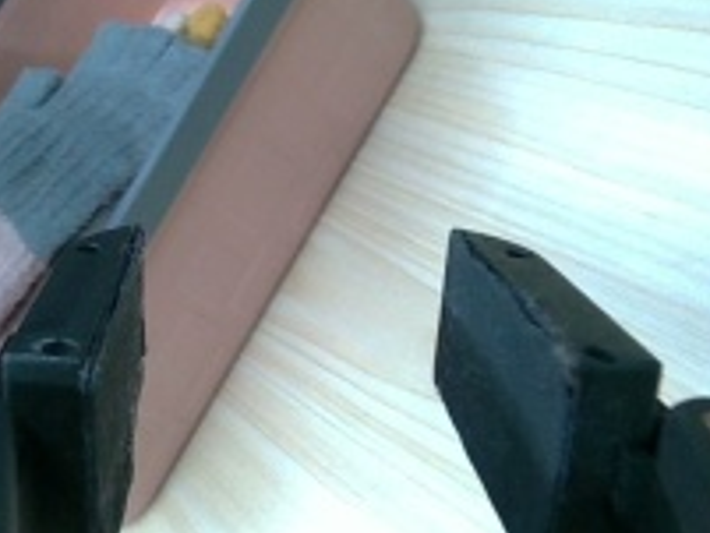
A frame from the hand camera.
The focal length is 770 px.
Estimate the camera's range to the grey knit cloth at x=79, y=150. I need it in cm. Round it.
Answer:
roughly 28cm
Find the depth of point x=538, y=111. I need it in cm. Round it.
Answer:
roughly 27cm
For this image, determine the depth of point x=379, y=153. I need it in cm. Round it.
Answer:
roughly 30cm
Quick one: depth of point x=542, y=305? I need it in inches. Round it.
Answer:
roughly 3in
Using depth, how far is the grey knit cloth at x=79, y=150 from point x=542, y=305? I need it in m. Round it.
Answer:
roughly 0.24m
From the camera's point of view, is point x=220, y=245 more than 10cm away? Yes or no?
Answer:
yes
